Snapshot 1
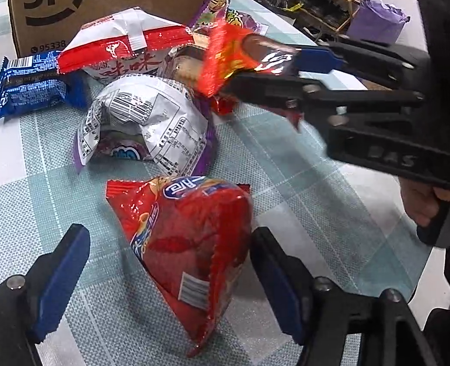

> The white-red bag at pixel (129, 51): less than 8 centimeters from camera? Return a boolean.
False
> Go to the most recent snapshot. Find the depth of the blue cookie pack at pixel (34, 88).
19 centimeters.
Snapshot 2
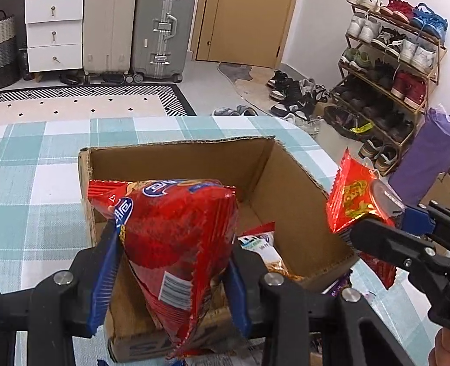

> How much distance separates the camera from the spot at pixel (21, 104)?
133 centimeters.
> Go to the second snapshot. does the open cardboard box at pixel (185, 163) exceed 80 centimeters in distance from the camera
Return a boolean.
False
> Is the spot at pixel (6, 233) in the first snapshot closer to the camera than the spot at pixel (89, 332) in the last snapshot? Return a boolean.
False
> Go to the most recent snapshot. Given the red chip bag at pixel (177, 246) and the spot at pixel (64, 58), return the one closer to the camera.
The red chip bag at pixel (177, 246).
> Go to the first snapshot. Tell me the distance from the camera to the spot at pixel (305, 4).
187 centimeters.
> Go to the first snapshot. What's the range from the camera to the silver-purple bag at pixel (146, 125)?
18 centimeters.
